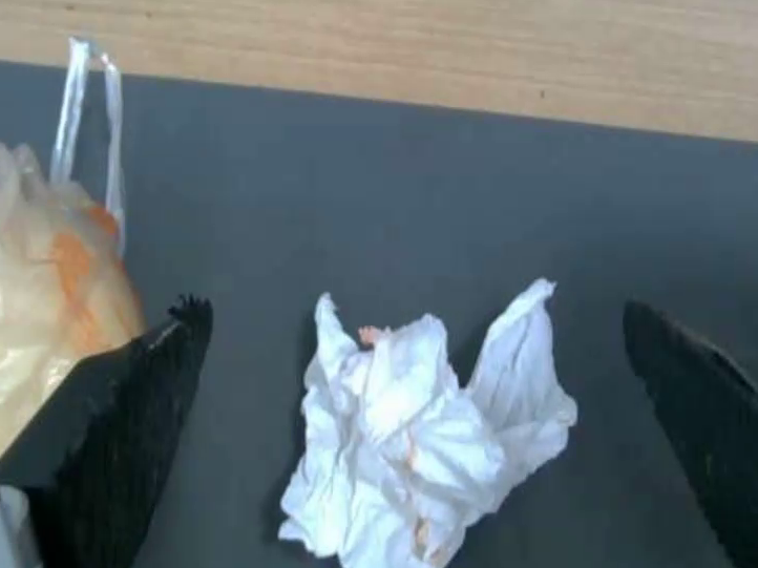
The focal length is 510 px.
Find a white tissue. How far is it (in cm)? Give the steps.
Location: (416, 455)
Endpoints: (302, 406), (561, 451)
Apparent span = √((561 − 302)² + (451 − 406)²) = 263 px
Real span ≈ 8.0 cm
Depth = focal length × real span / apparent span = 510 × 8.0 / 263 = 15.5 cm
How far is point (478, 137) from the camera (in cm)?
23.8
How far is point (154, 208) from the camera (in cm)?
19.4
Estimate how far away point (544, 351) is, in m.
0.17
